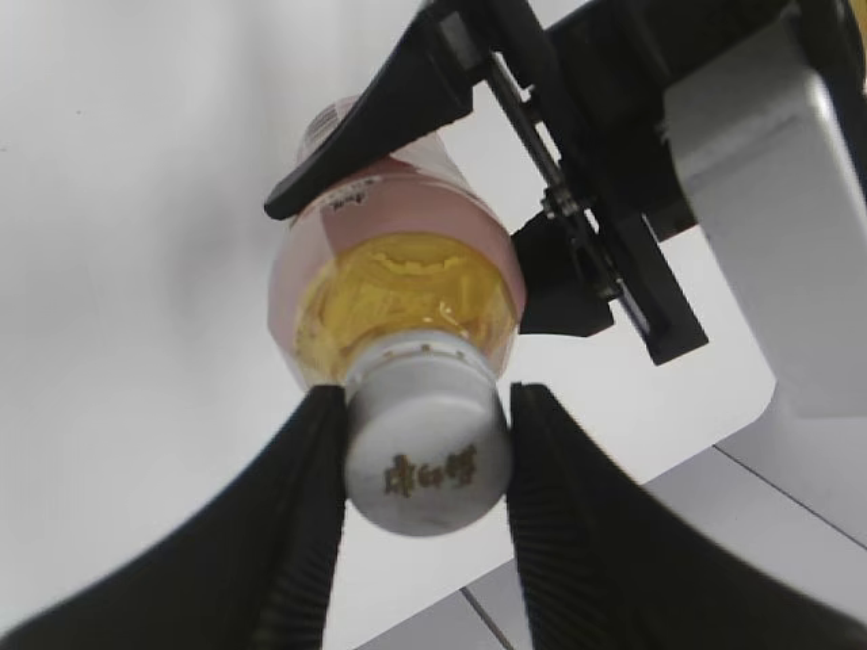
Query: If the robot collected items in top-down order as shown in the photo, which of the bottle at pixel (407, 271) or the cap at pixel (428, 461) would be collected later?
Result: the cap
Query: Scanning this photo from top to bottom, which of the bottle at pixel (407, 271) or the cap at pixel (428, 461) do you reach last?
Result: the cap
